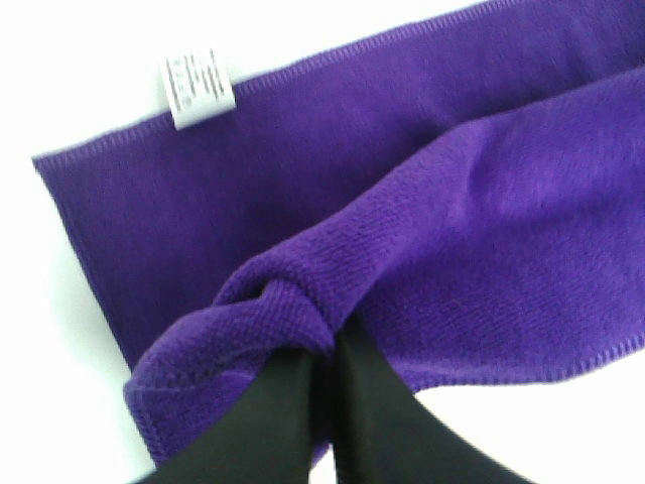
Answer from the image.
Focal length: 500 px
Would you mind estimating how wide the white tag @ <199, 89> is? 1.0 inches
